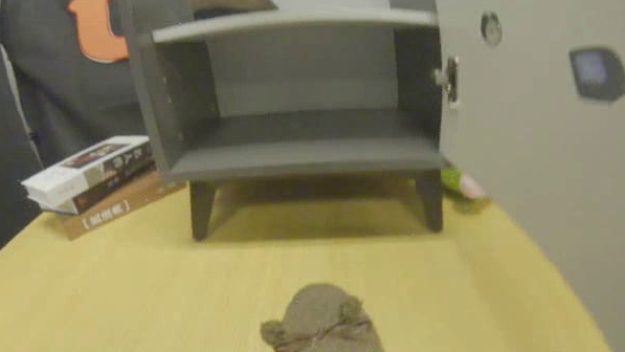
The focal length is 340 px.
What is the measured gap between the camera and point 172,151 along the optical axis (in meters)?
0.414

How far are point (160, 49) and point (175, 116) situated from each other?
4.37 inches

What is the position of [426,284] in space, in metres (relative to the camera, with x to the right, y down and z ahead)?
(0.139, 0.138, 0.364)

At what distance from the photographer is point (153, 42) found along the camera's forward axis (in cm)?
36.1

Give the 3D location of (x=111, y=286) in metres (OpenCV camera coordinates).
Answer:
(-0.262, 0.158, 0.361)

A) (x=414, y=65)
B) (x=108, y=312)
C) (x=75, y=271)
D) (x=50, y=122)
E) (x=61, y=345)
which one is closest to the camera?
(x=61, y=345)

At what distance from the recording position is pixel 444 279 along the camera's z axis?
1.220 feet

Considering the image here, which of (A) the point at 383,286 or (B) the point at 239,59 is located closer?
(A) the point at 383,286

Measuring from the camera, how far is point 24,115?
2.498 feet

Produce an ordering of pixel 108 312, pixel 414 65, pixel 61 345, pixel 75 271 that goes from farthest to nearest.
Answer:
pixel 414 65, pixel 75 271, pixel 108 312, pixel 61 345

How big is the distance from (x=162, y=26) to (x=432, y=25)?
1.105 feet

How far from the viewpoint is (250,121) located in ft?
1.907

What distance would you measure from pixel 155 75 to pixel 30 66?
29.76 inches

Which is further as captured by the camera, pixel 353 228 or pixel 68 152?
pixel 68 152

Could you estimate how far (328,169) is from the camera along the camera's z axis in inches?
16.29

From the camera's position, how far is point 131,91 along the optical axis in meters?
0.760

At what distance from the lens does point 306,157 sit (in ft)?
1.389

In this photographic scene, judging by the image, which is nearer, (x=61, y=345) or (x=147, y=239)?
(x=61, y=345)

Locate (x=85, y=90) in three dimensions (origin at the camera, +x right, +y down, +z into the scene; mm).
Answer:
(-597, -309, 750)

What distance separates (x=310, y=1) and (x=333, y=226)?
46.0cm

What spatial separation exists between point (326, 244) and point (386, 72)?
37.1cm

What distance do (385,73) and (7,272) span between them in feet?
2.577

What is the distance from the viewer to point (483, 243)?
44.7 centimetres
